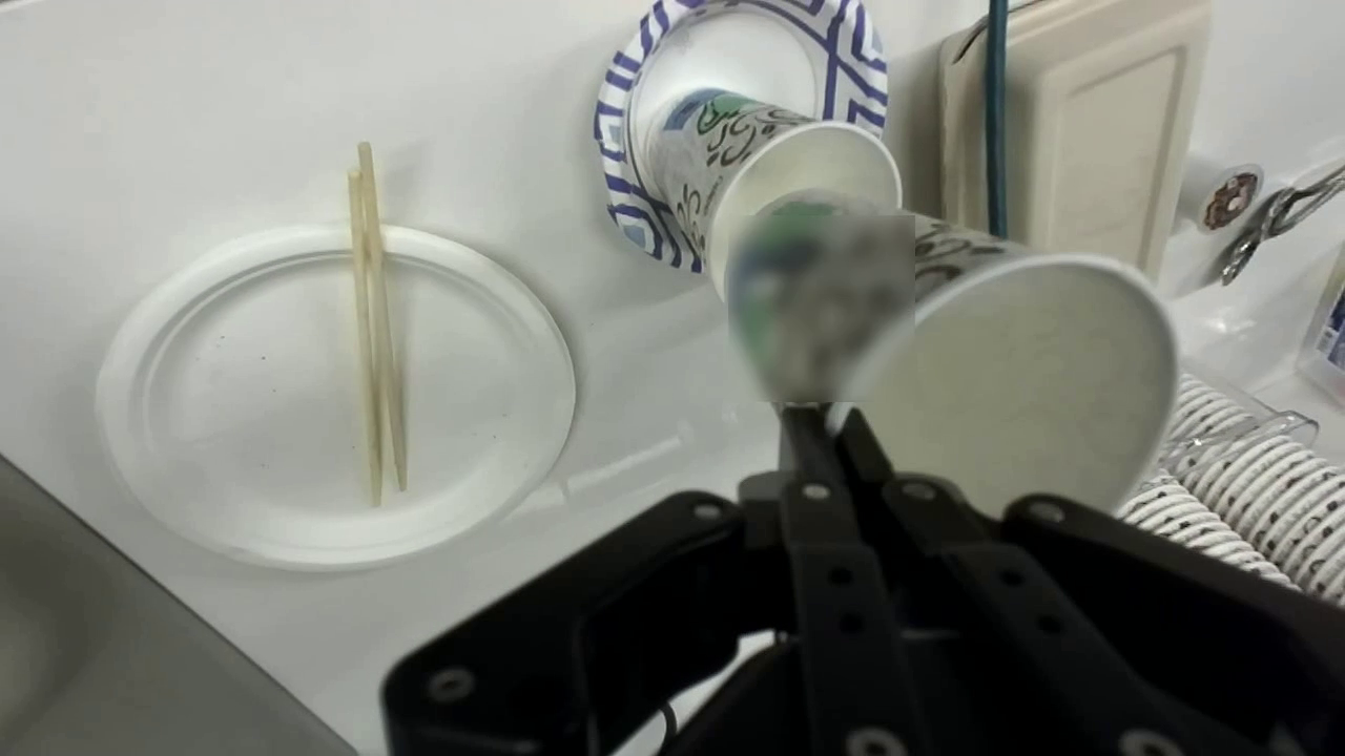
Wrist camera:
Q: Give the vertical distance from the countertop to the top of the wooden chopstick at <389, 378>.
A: It reaches 2.8 cm.
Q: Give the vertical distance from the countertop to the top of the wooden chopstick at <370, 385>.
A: Its top is 1.7 cm up.
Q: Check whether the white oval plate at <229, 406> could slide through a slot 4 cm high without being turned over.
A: Yes
